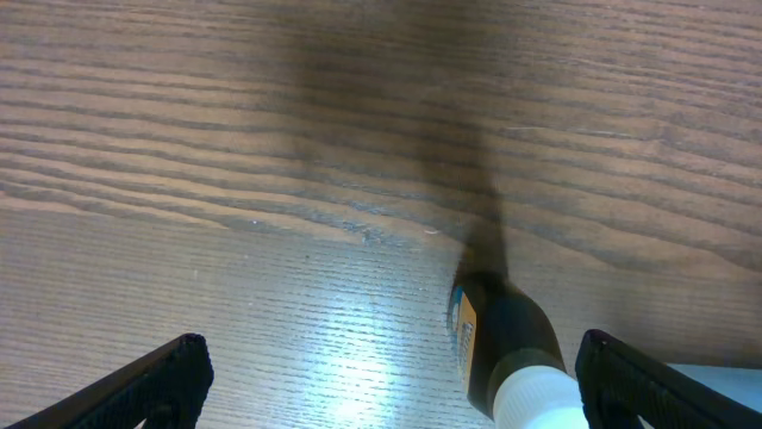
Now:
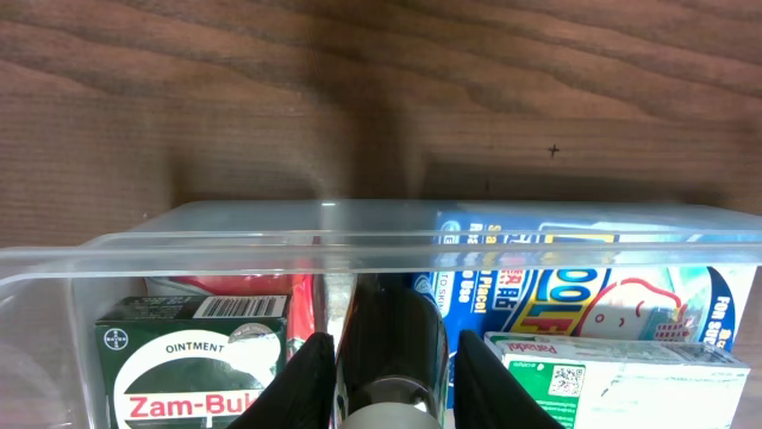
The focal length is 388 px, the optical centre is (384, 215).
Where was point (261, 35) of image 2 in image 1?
[746, 229]
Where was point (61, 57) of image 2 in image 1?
[590, 240]
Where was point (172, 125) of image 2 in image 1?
[659, 295]
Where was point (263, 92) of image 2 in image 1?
[740, 273]
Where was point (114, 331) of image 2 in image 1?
out of view
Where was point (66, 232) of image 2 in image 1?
hidden
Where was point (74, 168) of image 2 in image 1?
[575, 324]
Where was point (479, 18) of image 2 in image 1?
out of view
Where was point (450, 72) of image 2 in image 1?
out of view
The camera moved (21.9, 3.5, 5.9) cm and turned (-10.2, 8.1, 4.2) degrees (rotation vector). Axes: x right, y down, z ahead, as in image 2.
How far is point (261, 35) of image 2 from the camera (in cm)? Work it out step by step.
Match in image 1: (746, 229)
Lens distortion: small
With the camera's turn undone = (746, 229) rotated by (10.2, -8.1, -4.2) degrees = (657, 139)
Parallax in x = 657 - 261 = 396 px
Pixels from centre = 657 - 384 = 273 px
Depth = (focal length · move right - pixels from centre · move ahead) / parallax = (388 · 21.9 - 273 · 5.9) / 396 = (8497.2 - 1610.7) / 396 = 6886.5 / 396 = 17.4 cm
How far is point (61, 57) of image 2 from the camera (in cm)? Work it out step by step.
Match in image 1: (590, 240)
Lens distortion: small
With the camera's turn undone = (590, 240) rotated by (10.2, -8.1, -4.2) degrees = (524, 159)
Parallax in x = 524 - 61 = 463 px
Pixels from centre = 524 - 384 = 140 px
Depth = (focal length · move right - pixels from centre · move ahead) / parallax = (388 · 21.9 - 140 · 5.9) / 463 = (8497.2 - 826) / 463 = 7671.2 / 463 = 16.6 cm
